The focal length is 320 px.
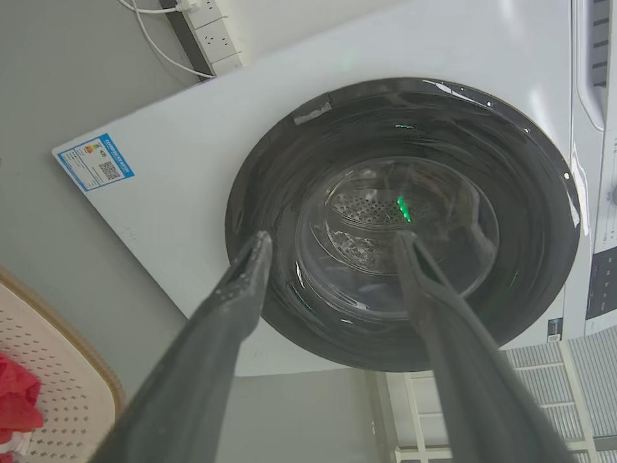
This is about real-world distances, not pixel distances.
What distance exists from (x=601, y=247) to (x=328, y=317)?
0.463m

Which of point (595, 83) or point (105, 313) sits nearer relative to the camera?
point (595, 83)

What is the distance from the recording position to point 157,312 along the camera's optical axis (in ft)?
2.204

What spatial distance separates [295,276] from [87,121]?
0.505 m

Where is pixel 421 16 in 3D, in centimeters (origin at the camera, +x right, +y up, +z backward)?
(11.7, 22.5, -31.0)

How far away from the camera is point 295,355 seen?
70.9 cm

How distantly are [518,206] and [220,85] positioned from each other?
0.414 metres

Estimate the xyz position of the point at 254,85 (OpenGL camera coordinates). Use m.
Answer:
(-0.066, 0.179, -0.389)

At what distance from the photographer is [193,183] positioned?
49.3 centimetres

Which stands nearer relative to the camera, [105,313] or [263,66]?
[263,66]

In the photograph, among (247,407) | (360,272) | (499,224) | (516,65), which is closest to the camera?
(516,65)

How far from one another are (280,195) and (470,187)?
0.850 ft

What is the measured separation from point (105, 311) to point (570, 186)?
0.739 meters

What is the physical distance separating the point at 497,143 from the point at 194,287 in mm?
567

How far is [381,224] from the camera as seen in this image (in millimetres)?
508

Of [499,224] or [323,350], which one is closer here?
[499,224]

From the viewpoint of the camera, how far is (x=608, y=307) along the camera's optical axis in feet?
1.825

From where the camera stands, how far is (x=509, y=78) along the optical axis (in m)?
0.324

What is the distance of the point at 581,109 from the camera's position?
339mm

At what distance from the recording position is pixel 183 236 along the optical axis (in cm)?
56.2

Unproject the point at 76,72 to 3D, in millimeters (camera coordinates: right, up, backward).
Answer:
(-451, 310, -632)

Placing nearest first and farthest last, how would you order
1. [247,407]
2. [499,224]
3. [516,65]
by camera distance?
1. [516,65]
2. [499,224]
3. [247,407]

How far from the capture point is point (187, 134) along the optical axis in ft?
1.469
